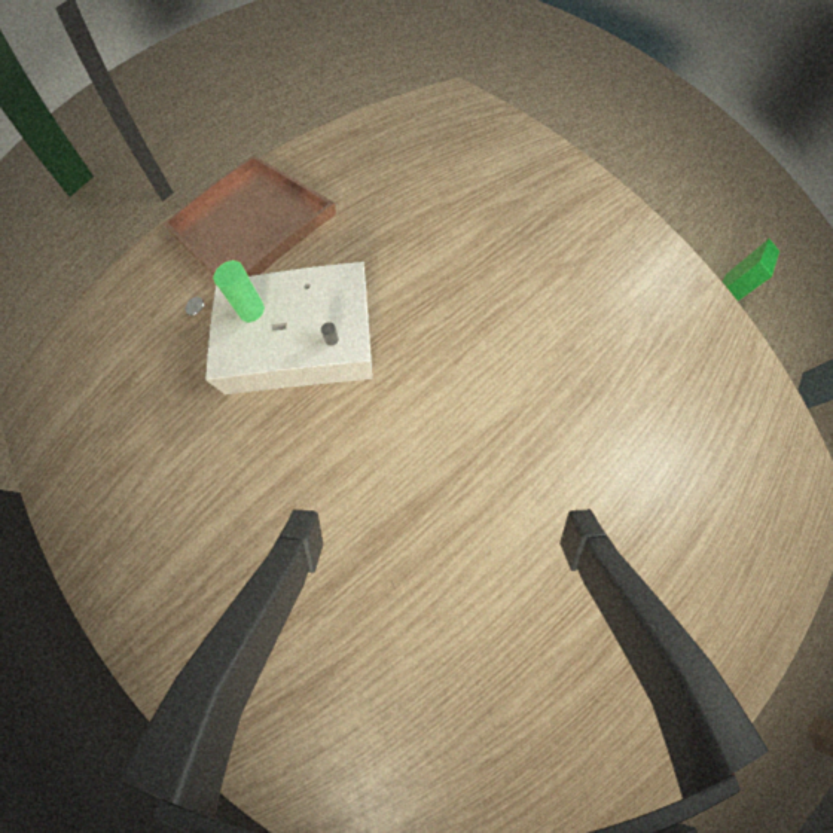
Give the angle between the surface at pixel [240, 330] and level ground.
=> 0°
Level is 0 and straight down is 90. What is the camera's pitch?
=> 76°
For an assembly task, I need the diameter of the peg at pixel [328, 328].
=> 0.4 inches
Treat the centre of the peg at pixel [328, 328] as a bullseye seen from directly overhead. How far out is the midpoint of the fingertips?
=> 5.3 inches
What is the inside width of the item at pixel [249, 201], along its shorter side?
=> 4.5 inches
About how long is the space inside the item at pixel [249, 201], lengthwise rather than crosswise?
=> 5.1 inches
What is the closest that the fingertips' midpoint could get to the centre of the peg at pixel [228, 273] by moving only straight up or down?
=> 7.5 inches
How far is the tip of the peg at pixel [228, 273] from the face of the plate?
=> 1.9 inches
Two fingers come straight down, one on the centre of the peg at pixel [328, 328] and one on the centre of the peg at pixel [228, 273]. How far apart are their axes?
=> 2.6 inches
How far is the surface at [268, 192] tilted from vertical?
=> 90°
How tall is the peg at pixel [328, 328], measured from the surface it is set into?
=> 0.6 inches
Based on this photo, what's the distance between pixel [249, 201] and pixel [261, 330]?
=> 7.1 inches
